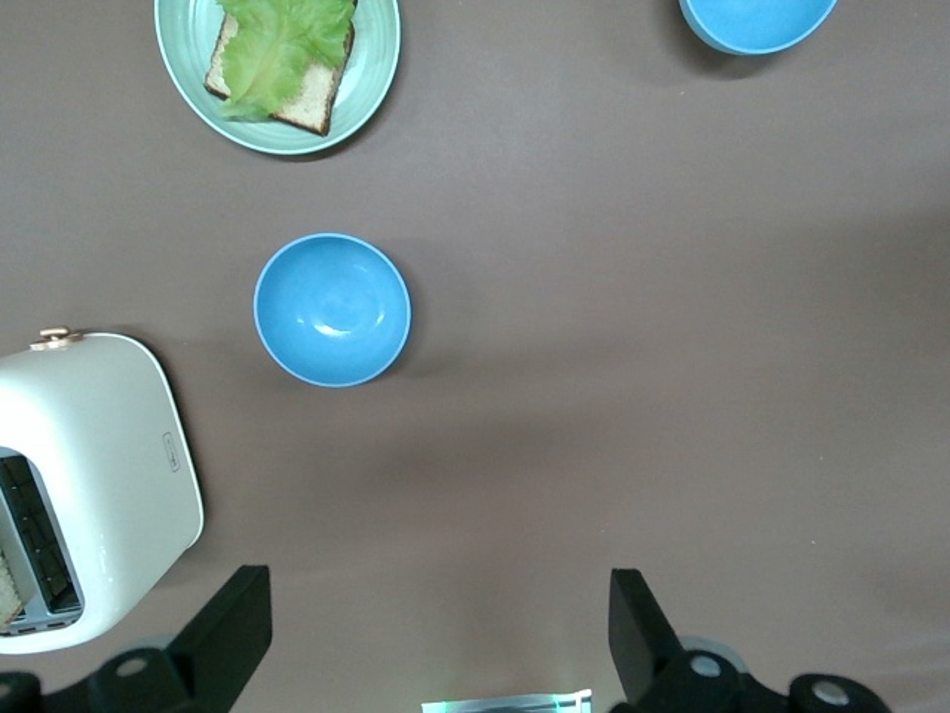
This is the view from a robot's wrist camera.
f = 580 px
1. In the wrist camera image, does the toaster at (100, 504) need to be moved right or left to be at the blue bowl at (331, 297)?
right
2. Answer down or up: on screen, which way is the blue bowl at (331, 297) from the toaster at (100, 504)?
up
